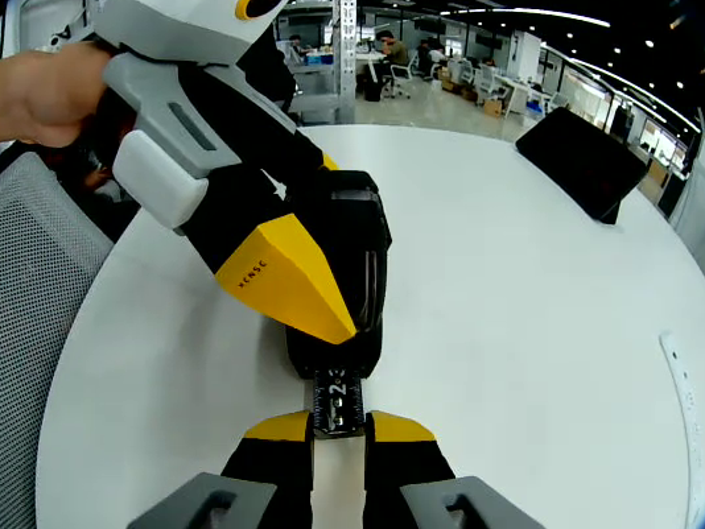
the blade @ (338, 400) z-depth: 113 millimetres
the spot at (512, 116) depth: 3441 millimetres
the spot at (324, 397) to the spot at (465, 230) dist: 198 millimetres
far object the spot at (349, 81) vs the case @ (346, 267): the spot at (349, 81)
